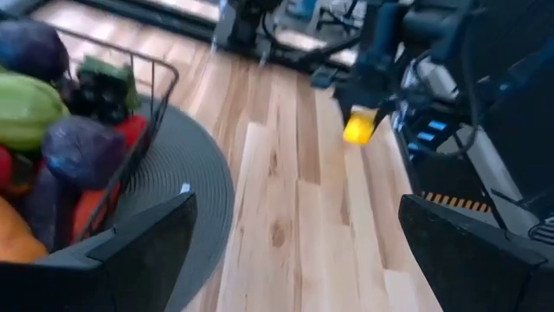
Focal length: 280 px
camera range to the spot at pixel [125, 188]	33.9 cm
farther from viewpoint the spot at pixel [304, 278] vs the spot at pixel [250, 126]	the spot at pixel [250, 126]
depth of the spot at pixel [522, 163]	203.3 cm
